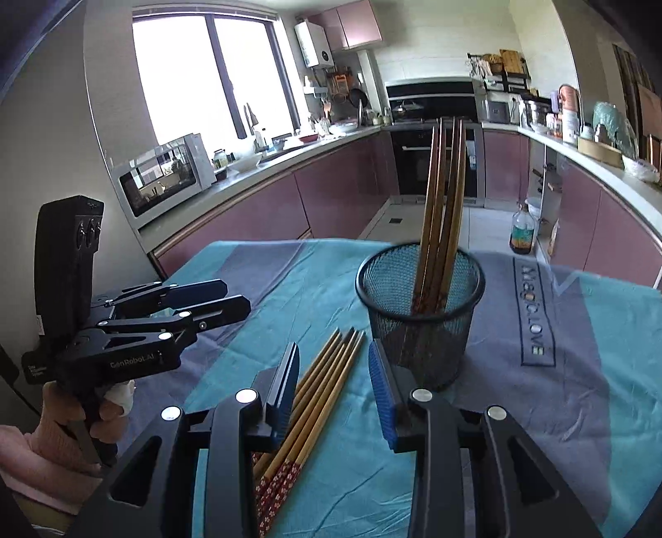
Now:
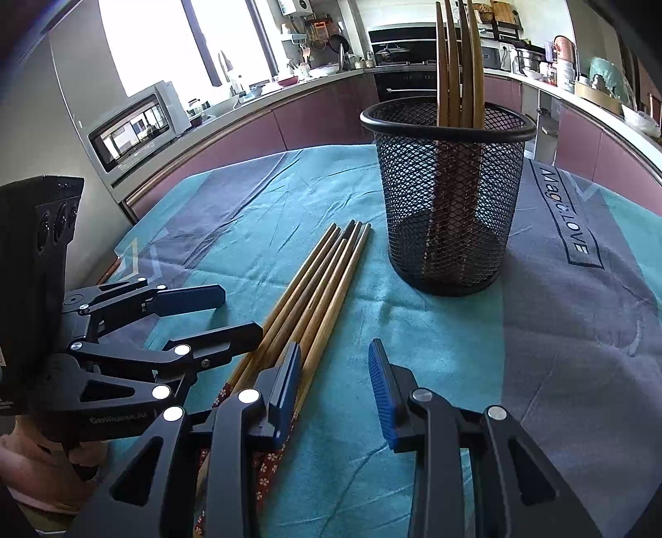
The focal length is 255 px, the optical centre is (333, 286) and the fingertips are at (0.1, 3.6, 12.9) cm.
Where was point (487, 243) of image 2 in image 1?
[446, 357]
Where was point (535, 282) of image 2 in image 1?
[484, 385]
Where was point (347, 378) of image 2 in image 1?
[337, 447]
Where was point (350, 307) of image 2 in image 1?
[343, 399]
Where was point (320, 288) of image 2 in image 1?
[323, 382]
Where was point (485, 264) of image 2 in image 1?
[444, 373]
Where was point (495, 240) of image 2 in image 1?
[453, 355]
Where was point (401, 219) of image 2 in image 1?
[384, 334]
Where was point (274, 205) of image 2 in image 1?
[292, 299]
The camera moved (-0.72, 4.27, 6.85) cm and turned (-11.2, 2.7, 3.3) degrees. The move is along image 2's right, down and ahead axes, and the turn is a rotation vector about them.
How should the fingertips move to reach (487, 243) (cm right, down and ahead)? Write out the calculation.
In image 1: (446, 357)
Lens distortion: too large to triangulate
Depth by eye ≈ 11.2 cm
Right of the camera ≈ 7.9 cm
Down from the camera ≈ -2.2 cm
Offset = (right, down, depth) − fingertips = (7.9, -2.2, 11.2) − (0.1, 3.6, 12.9) = (7.8, -5.8, -1.7) cm
Between the fingers? no
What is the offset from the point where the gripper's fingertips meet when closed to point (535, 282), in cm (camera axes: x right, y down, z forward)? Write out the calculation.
In image 1: (484, 385)
Lens distortion: too large to triangulate
Depth by eye ≈ 12.5 cm
Right of the camera ≈ 13.0 cm
Down from the camera ≈ -0.3 cm
Offset = (right, down, depth) − fingertips = (13.0, -0.3, 12.5) − (0.1, 3.6, 12.9) = (12.9, -3.9, -0.4) cm
Between the fingers? no
